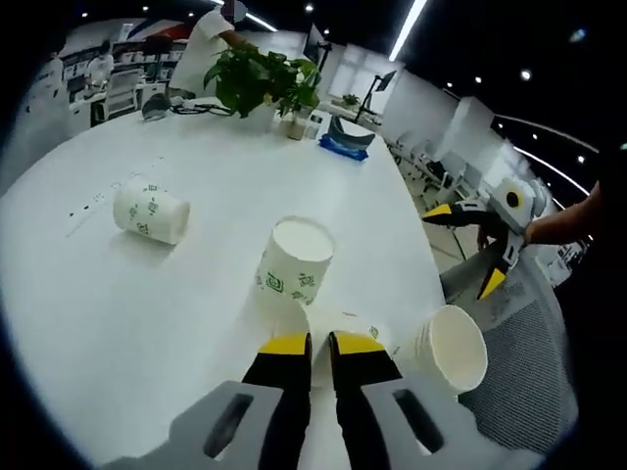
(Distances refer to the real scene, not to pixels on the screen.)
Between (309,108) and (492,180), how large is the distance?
225.24 inches

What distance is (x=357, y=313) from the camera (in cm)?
22.7

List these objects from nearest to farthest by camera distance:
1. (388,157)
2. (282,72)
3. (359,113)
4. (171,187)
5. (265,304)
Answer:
(265,304), (171,187), (282,72), (388,157), (359,113)

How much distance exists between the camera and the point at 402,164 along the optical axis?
4098 mm

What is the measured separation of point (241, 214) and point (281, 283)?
166 mm

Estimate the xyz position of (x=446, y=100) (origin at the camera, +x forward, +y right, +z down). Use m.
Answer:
(3.902, 3.455, -3.616)

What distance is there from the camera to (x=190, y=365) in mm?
124

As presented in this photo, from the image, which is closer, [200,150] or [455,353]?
[455,353]

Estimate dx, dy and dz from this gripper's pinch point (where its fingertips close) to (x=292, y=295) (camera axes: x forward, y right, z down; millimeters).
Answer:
(42, -19, 0)

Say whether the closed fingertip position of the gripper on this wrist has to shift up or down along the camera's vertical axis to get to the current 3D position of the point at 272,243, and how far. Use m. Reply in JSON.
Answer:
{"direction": "up", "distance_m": 0.044}

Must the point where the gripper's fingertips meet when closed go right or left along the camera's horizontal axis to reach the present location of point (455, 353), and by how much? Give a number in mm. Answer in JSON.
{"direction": "right", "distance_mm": 118}

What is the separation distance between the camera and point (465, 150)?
3711 millimetres

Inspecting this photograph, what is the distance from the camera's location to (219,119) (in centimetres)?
61.9

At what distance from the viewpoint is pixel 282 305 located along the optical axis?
173 mm

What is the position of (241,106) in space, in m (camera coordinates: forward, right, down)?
(0.511, -0.233, -0.390)

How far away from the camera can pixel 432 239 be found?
225.0 cm

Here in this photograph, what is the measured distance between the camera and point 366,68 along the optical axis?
4014 millimetres

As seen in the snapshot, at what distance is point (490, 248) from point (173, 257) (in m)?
0.468

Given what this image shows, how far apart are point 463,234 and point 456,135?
9.575ft

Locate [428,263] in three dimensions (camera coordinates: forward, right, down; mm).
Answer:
(359, 214, 57)

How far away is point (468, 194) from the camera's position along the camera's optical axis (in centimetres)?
239.3

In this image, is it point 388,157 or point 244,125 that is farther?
point 388,157

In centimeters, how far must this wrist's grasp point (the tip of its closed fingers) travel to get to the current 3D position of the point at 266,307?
8.0

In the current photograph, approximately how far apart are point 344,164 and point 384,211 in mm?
232

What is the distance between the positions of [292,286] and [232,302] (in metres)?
0.075

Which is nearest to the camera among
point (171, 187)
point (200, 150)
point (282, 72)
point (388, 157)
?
point (171, 187)

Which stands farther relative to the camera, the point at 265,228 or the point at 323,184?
the point at 323,184
